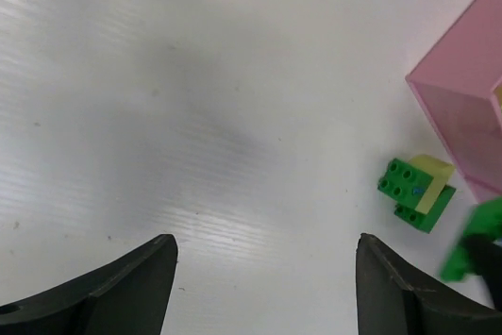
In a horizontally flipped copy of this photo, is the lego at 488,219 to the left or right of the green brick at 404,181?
Left
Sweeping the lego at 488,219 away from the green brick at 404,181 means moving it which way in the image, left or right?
Right
